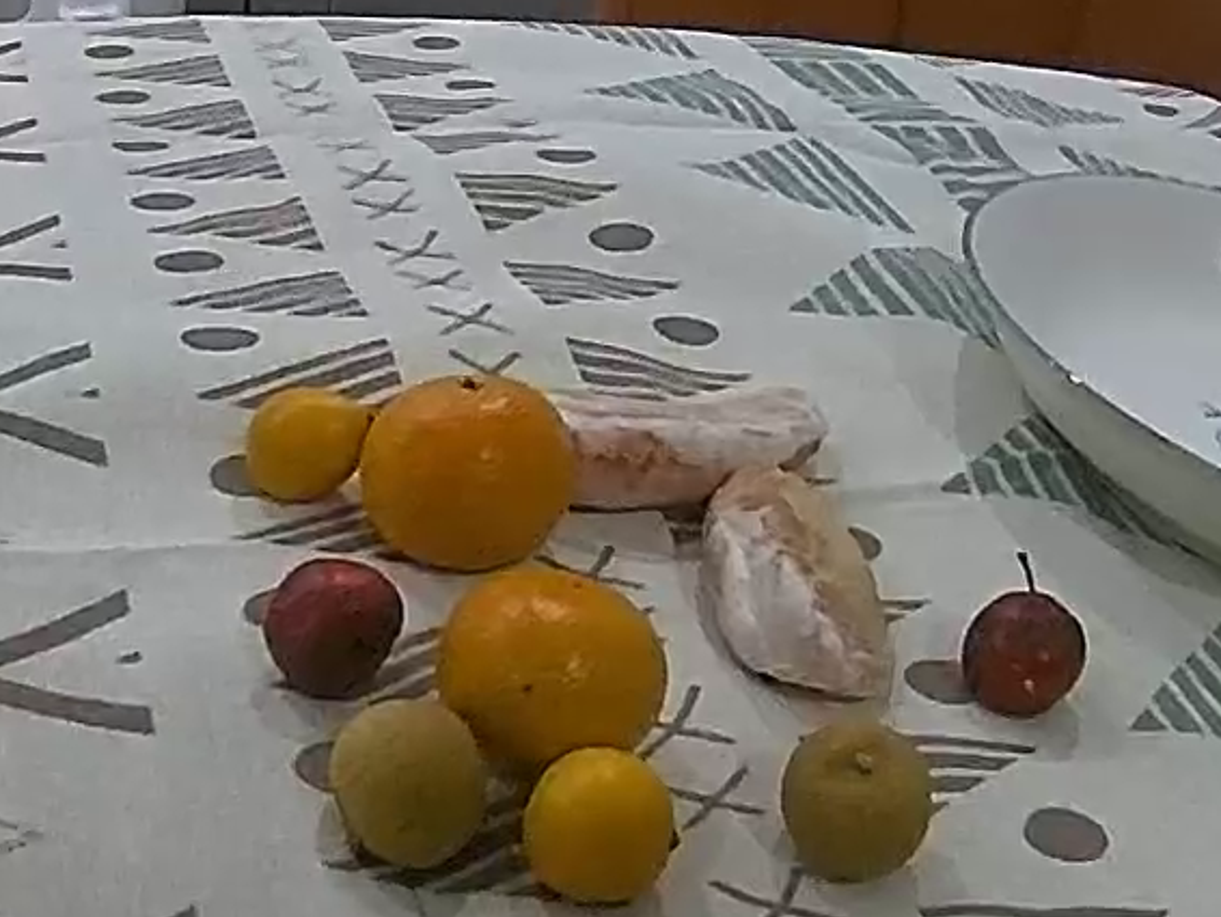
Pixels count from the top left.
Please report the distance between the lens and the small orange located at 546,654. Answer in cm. Estimated at 26.5 centimetres.
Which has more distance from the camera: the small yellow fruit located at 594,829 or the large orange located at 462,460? It's the large orange.
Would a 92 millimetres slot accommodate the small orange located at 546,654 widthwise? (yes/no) yes
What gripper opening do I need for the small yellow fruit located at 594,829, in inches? My estimate is 1.0 inches.
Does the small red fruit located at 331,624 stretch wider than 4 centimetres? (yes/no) no
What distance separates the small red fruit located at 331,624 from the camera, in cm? I'd estimate 28.5 centimetres.
